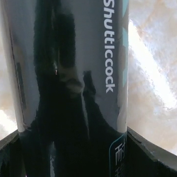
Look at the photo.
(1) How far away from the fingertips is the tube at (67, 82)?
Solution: It's 7 cm.
